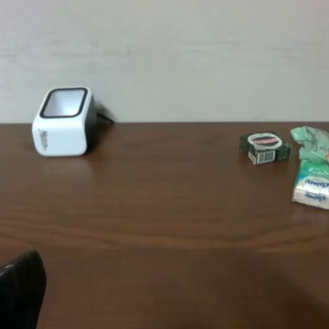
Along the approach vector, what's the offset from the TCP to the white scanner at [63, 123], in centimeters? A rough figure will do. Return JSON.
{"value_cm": 39}

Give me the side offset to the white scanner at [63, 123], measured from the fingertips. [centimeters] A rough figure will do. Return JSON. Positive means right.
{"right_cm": -20}

